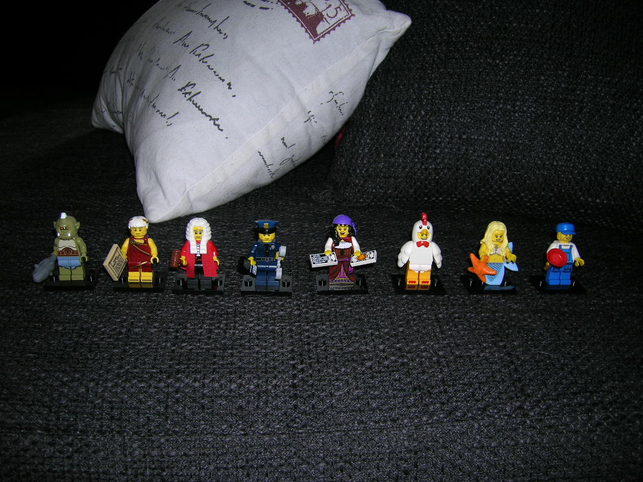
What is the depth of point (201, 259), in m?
0.383
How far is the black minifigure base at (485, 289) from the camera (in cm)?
41.6
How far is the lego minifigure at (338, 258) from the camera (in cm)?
39.8
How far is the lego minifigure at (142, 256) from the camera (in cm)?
39.2
